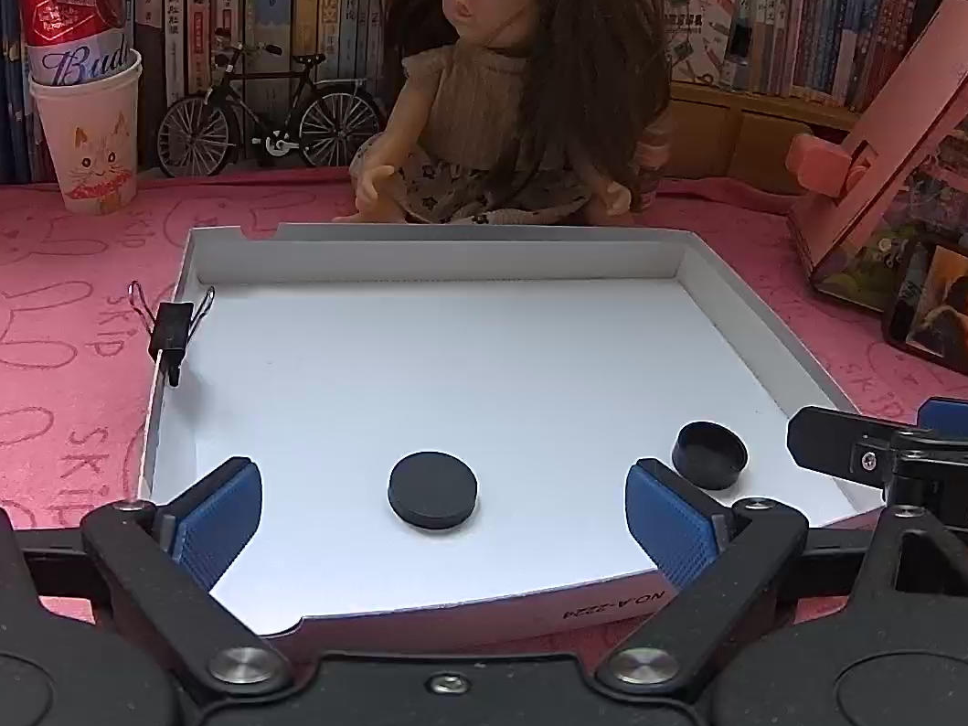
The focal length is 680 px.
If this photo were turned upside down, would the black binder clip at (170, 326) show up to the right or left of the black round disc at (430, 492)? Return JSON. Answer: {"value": "right"}
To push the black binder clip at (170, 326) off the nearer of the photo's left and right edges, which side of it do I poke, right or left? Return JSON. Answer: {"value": "right"}
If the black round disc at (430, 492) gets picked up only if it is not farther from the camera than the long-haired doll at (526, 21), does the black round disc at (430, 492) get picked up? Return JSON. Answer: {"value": "yes"}
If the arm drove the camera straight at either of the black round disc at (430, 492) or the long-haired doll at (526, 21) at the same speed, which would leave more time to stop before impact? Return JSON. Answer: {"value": "the long-haired doll"}
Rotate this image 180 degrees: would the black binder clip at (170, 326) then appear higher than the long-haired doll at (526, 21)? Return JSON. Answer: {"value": "yes"}
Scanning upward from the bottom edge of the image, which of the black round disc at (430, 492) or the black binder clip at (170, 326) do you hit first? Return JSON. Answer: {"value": "the black round disc"}
